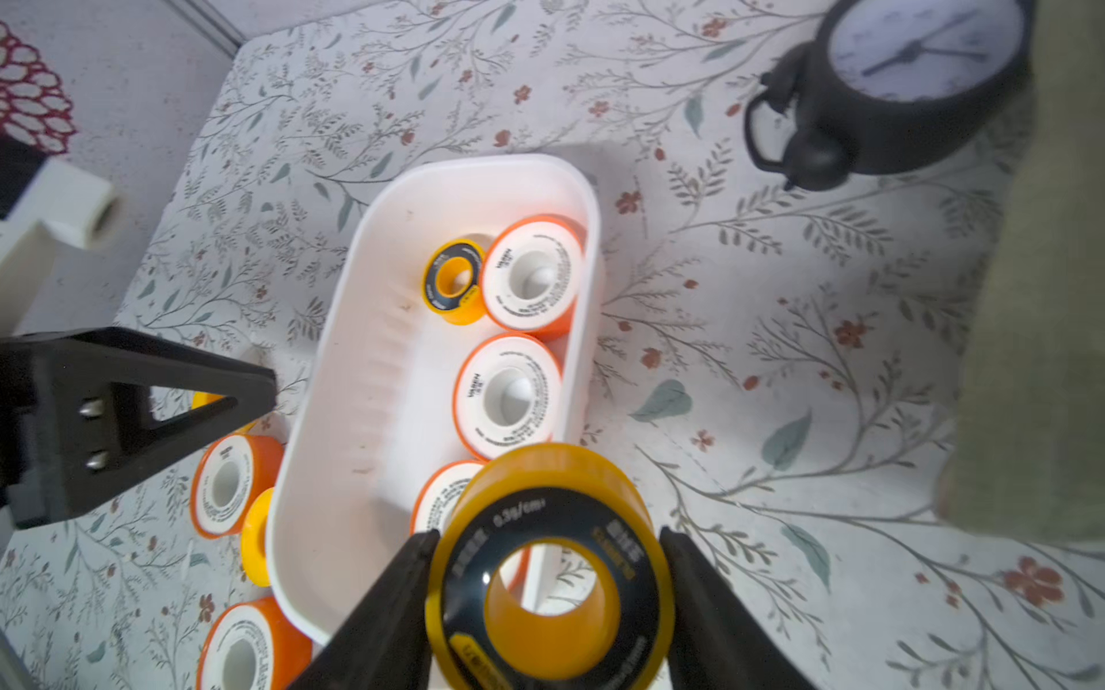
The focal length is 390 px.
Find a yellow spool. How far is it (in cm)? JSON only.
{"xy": [550, 492], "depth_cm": 7.6}
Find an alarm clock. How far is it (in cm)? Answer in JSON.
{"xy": [903, 75], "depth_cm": 18.8}
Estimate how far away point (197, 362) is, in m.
0.184
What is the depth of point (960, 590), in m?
0.156
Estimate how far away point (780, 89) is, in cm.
22.8
